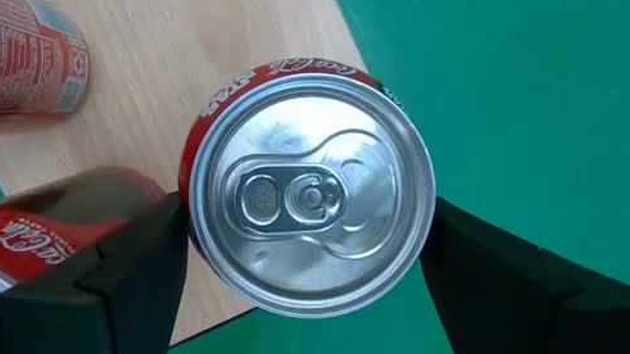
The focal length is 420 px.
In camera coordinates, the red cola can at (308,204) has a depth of 9 cm.
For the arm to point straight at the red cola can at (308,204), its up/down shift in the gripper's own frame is 1 cm up.
